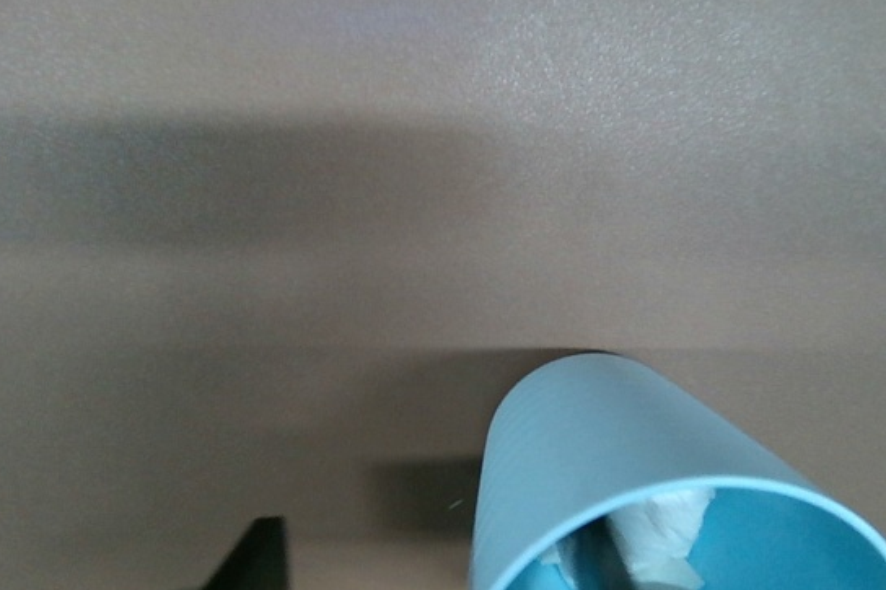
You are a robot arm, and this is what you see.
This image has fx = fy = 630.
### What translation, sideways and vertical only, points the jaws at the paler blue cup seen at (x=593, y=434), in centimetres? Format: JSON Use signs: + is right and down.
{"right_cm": 3.3, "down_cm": -4.0}

